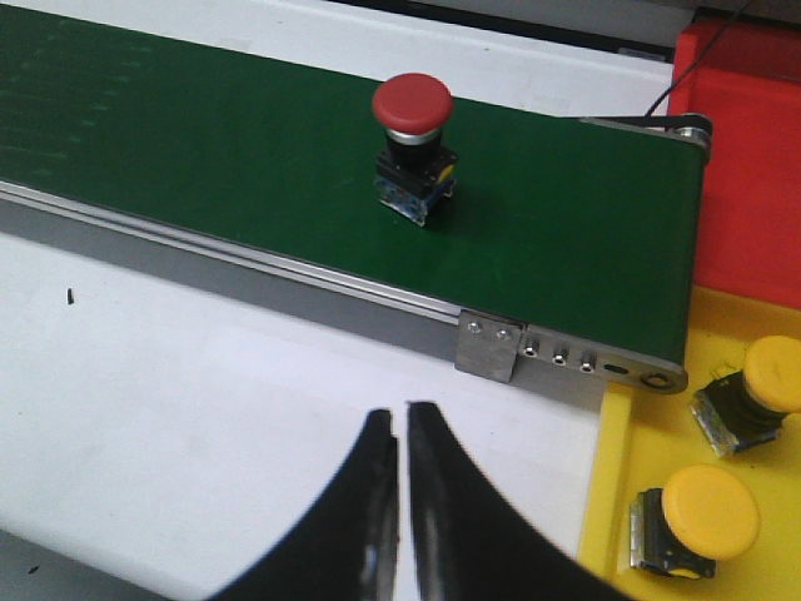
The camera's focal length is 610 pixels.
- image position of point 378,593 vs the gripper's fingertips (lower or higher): lower
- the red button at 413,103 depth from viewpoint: 296 mm
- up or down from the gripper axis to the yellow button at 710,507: down
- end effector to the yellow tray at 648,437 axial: 198 mm
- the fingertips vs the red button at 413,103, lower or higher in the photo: lower
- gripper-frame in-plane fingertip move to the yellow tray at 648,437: right: 136 mm, then down: 130 mm
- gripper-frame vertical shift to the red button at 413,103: up: 49 mm
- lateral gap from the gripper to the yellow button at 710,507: right: 124 mm
